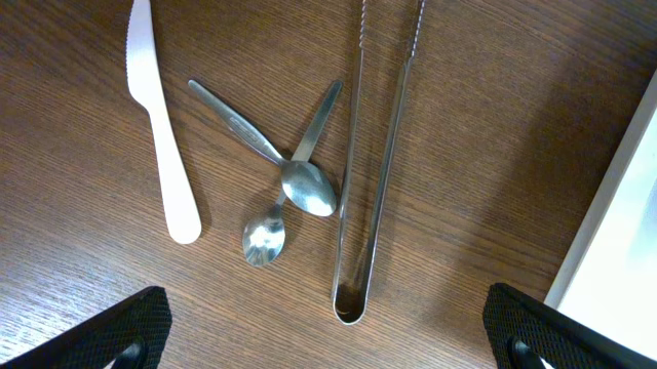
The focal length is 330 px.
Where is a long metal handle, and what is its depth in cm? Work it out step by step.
Pixel: (247, 132)
Edges: (195, 81), (279, 165)
Size in pixels = √((279 − 195)² + (165 − 81)²) = 119 px
Real size ≈ 8.3 cm
Distance from the camera = focal length × real size ÷ size in pixels = 330 × 8.3 ÷ 119 = 23.0 cm
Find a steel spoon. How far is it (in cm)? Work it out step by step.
Pixel: (306, 185)
Edges: (216, 96), (332, 212)
Size in pixels = √((332 − 216)² + (212 − 96)²) = 164 px
Real size ≈ 11.3 cm
Distance from the camera = focal length × real size ÷ size in pixels = 330 × 11.3 ÷ 164 = 22.7 cm
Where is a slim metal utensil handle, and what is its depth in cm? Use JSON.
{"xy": [350, 317], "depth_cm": 22.9}
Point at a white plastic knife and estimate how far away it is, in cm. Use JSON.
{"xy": [145, 85], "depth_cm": 22.6}
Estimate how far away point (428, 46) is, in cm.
23.7
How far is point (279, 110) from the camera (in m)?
0.232
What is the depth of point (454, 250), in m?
0.233
